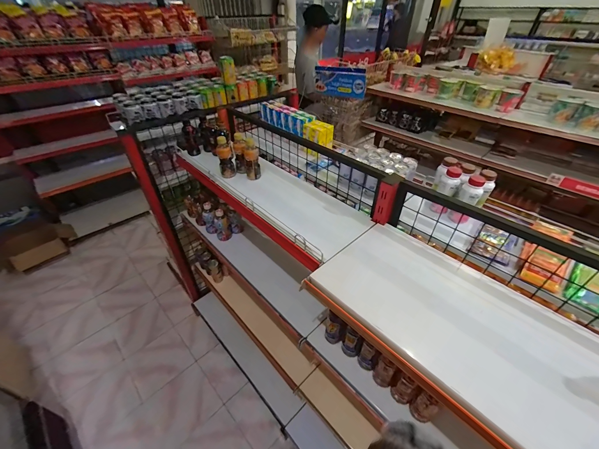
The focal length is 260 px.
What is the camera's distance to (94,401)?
133.1cm

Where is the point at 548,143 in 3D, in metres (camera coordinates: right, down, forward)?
(1.510, -0.495, 1.581)

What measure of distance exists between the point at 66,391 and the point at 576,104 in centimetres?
293.9

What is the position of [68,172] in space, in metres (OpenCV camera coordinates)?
(-1.883, -0.424, 2.122)

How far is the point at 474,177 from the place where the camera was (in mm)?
720

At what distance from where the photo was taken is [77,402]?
1318 millimetres

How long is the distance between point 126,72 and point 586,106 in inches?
116.21

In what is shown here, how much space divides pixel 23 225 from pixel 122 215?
0.599m

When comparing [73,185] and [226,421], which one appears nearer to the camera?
[226,421]

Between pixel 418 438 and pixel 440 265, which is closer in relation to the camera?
pixel 418 438

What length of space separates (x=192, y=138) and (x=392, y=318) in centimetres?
100.8

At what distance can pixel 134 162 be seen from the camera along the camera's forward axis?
116.2 centimetres

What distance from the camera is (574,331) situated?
1.683ft

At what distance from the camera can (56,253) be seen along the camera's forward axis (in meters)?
1.924

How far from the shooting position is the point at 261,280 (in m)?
1.151

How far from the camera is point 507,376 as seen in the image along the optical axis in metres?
0.510

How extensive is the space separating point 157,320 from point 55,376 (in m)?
0.522

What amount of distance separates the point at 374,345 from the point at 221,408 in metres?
1.076

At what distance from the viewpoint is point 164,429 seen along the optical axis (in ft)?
4.111

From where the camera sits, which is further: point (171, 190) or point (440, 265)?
point (171, 190)

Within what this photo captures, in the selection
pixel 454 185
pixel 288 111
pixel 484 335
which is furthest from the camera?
pixel 288 111

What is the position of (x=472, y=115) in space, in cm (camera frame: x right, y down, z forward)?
(113.1, -71.3, 170.1)

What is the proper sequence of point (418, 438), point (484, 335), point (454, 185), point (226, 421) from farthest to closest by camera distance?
point (226, 421)
point (454, 185)
point (484, 335)
point (418, 438)
